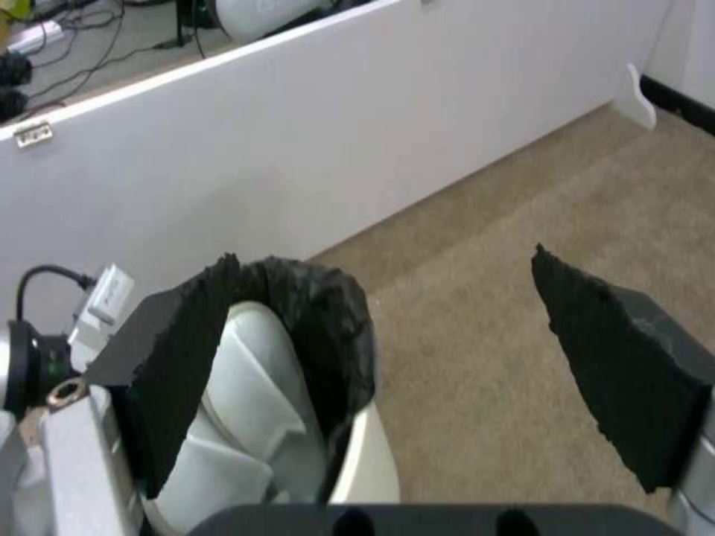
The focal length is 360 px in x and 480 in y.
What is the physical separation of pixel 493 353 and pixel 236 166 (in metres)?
0.586

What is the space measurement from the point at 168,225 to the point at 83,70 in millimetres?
1484

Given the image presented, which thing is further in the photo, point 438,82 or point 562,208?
point 562,208

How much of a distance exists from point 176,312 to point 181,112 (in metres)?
0.612

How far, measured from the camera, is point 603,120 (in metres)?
1.139

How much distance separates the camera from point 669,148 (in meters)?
1.045

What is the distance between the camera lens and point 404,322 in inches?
31.49

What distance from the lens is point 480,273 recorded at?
85.6cm

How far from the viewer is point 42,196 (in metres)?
0.570

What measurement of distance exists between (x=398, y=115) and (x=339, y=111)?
148 millimetres

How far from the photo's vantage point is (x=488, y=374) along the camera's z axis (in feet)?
2.369

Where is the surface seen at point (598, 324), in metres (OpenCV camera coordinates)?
(0.061, 0.011, 0.091)

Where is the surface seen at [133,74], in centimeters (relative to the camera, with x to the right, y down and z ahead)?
(-97.1, -62.9, 155.3)

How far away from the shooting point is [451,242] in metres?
0.916

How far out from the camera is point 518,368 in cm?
72.3

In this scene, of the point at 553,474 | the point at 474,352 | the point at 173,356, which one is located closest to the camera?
the point at 173,356

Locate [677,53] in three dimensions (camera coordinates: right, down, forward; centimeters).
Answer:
(96.0, -48.3, 108.6)

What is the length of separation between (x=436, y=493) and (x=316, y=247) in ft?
1.578

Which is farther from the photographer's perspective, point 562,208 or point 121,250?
point 562,208

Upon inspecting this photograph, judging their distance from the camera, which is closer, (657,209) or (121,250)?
(121,250)

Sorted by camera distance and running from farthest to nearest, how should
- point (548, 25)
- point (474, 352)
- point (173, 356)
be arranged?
point (548, 25)
point (474, 352)
point (173, 356)

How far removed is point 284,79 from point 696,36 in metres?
1.194

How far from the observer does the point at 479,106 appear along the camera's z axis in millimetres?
906
